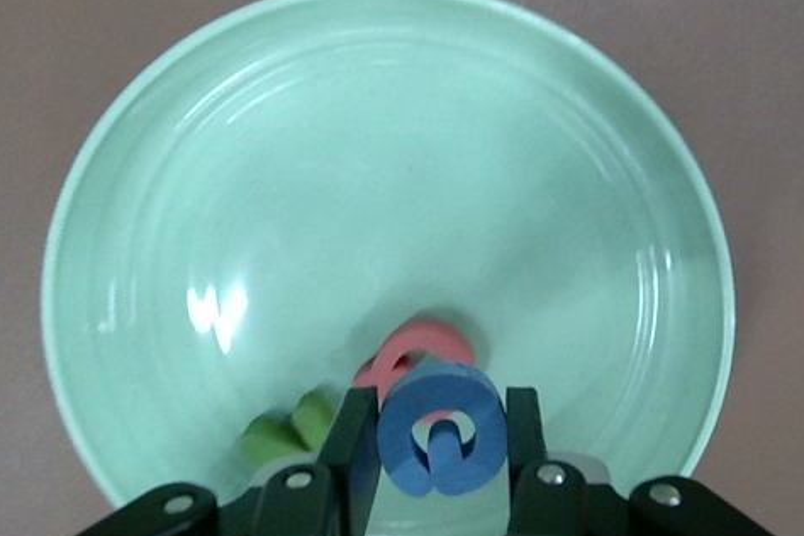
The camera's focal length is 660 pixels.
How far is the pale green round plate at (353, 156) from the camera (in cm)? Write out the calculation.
Real span ~ 18.8 cm
Opposite edges: (46, 247), (720, 229)
Span in pixels = sqrt((720 - 46)**2 + (247 - 229)**2) = 674 px
Distance from the camera = focal length * real span / span in pixels = 660 * 18.8 / 674 = 18.4 cm
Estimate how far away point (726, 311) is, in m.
0.186
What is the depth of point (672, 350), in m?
0.203
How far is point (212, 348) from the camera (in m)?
0.212
